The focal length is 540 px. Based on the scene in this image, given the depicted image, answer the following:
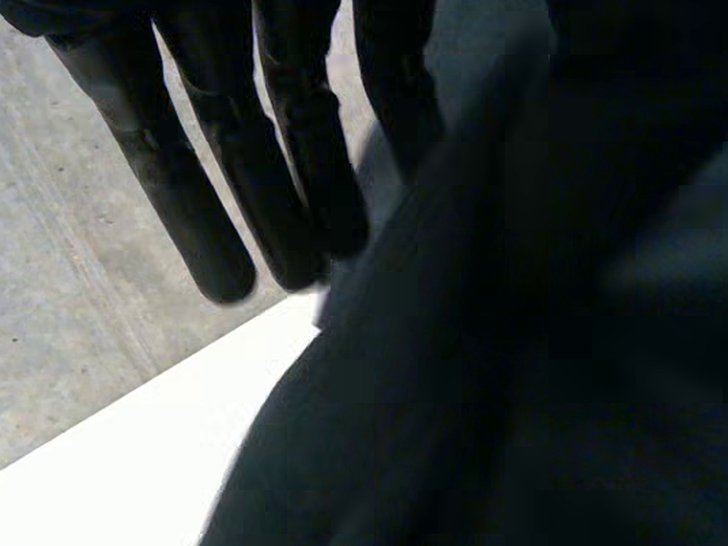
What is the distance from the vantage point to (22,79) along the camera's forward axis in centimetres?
46.6

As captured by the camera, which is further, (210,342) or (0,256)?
(210,342)

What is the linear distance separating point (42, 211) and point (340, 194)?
1.370 feet

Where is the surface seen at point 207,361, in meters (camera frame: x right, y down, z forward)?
(-0.135, 0.077, 0.462)

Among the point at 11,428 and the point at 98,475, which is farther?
the point at 11,428

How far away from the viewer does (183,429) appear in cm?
32.1

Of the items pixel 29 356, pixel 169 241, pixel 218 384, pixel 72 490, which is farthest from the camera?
pixel 169 241

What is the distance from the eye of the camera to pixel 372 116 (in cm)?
68.6

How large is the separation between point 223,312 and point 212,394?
0.196 m

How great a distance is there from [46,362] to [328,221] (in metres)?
0.413

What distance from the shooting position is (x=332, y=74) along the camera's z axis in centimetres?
65.8

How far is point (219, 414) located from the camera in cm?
31.8

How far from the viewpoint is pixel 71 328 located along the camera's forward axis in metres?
0.468

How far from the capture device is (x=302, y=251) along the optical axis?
145 millimetres

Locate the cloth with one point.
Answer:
(551, 376)

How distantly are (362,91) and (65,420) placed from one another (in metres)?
0.491

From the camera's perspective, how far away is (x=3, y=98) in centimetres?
45.7

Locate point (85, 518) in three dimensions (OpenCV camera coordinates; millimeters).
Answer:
(-141, 124, 265)
